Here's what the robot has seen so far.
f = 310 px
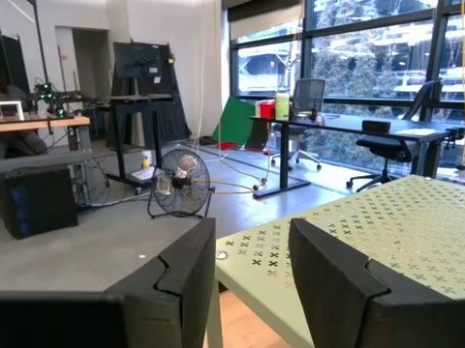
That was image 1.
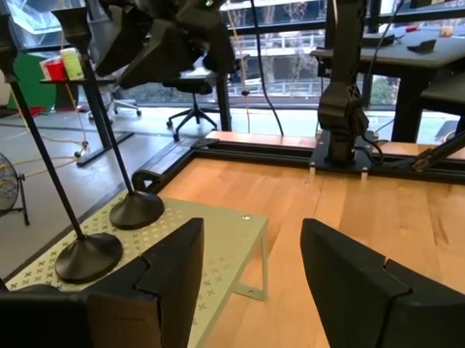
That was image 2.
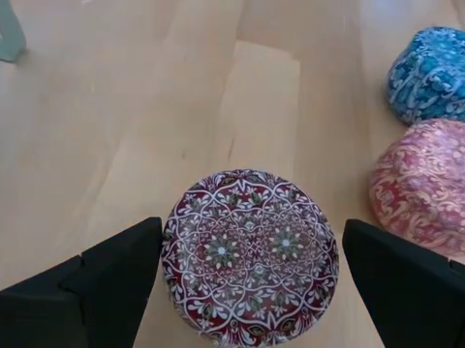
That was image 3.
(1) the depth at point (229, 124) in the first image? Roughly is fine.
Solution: 528 centimeters
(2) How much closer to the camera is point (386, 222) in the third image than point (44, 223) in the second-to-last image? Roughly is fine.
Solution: 197 centimeters
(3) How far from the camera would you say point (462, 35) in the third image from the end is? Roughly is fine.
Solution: 298 centimeters
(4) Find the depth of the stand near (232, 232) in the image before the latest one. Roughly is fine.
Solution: 35 centimeters
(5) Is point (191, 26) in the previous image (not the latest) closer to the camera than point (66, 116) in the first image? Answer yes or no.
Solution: Yes
